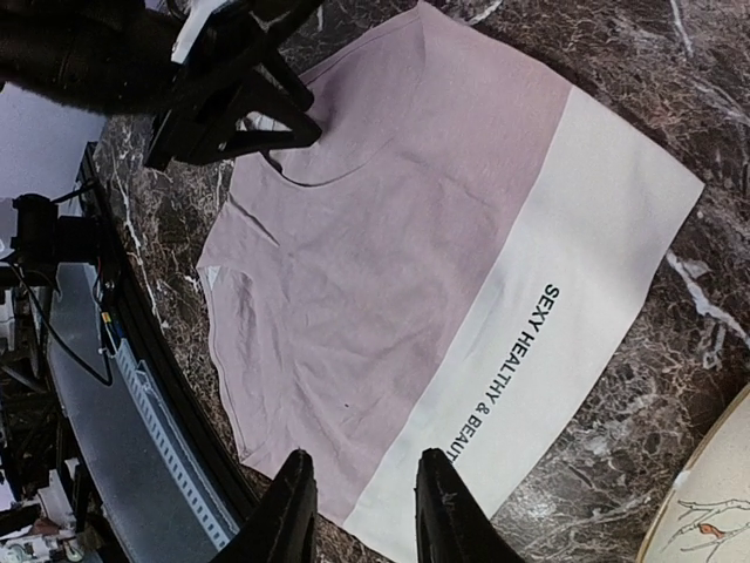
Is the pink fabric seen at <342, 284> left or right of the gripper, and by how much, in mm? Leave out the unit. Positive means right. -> -14
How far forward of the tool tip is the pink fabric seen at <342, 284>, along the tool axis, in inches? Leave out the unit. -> 6.2
